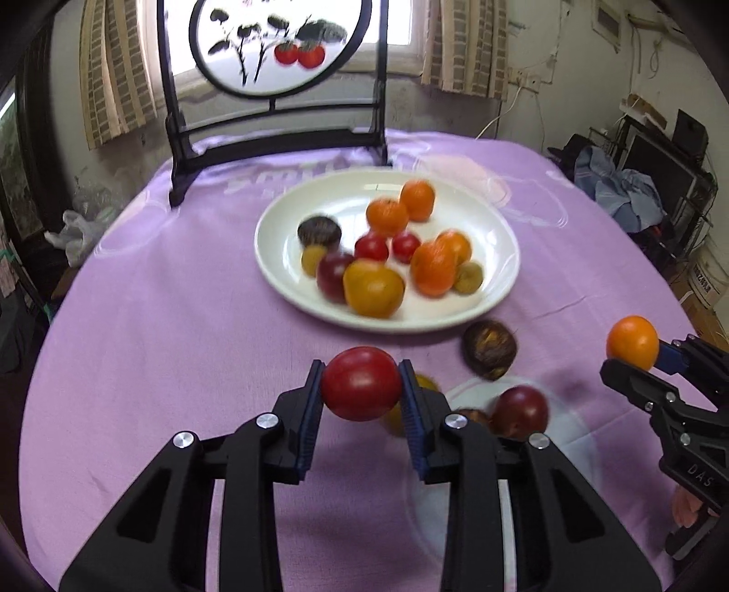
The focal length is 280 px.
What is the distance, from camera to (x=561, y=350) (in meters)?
0.202

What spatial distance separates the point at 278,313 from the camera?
0.224 m

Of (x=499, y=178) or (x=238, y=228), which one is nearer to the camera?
(x=238, y=228)

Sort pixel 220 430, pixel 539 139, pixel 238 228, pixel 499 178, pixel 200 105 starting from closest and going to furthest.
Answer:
pixel 220 430, pixel 238 228, pixel 499 178, pixel 200 105, pixel 539 139

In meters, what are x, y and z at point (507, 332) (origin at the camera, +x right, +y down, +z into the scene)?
(0.109, 0.024, 0.187)

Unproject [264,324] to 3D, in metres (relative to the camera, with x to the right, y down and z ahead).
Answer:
(-0.077, 0.020, 0.216)

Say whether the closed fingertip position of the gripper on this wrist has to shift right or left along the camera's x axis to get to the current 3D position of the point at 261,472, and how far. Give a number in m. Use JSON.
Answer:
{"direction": "left", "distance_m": 0.025}

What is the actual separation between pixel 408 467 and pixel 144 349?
0.230 m

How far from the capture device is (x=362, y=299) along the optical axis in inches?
6.82

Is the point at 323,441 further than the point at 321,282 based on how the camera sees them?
No

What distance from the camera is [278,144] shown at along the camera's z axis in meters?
0.397

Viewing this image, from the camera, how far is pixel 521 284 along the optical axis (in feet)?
0.835

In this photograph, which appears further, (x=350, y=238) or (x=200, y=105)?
(x=200, y=105)

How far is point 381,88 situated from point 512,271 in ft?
1.118

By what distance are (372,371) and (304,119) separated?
1.077m

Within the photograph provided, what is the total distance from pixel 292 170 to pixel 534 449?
1.479ft

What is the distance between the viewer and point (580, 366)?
191 mm

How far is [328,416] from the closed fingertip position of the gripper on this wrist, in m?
0.061

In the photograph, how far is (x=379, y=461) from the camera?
0.152 m

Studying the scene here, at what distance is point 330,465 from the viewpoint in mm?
150

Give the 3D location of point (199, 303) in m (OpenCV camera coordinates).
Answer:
(-0.147, 0.004, 0.226)

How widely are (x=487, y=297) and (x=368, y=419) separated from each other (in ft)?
0.499

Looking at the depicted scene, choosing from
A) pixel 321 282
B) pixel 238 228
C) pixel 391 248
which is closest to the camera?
pixel 321 282

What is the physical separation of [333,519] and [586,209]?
1.895 feet

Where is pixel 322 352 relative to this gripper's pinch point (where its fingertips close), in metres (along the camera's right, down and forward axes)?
(-0.028, 0.003, 0.072)

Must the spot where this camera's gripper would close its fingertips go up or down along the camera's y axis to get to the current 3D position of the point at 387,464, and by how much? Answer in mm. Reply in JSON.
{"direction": "down", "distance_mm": 67}

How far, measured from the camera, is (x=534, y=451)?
6.0cm
